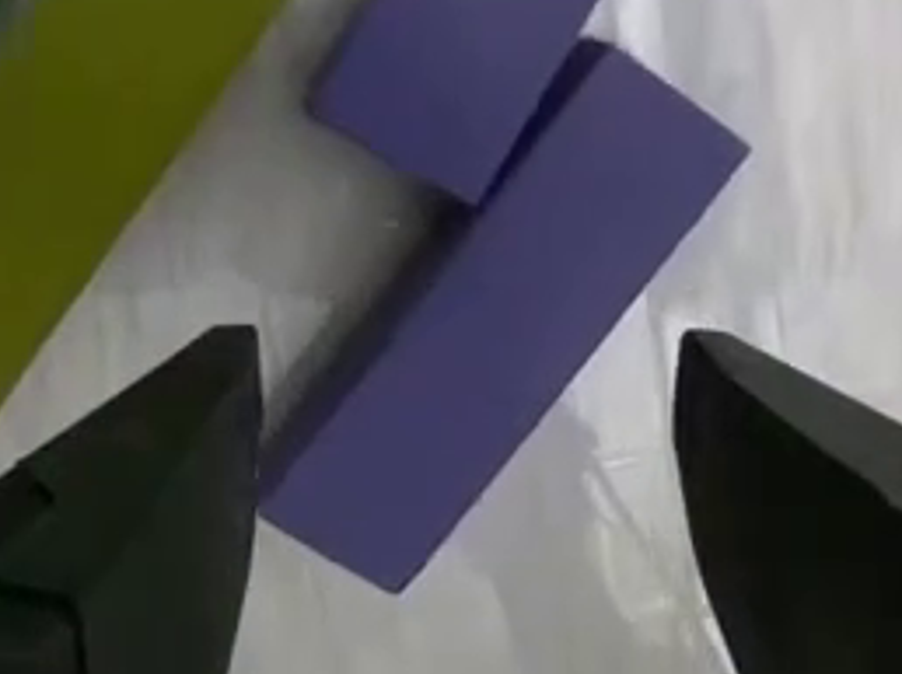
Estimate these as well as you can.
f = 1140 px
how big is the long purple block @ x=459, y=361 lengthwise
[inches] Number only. 2.9
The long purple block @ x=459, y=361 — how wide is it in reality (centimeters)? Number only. 2.5
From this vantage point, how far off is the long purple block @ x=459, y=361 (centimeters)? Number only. 14.5
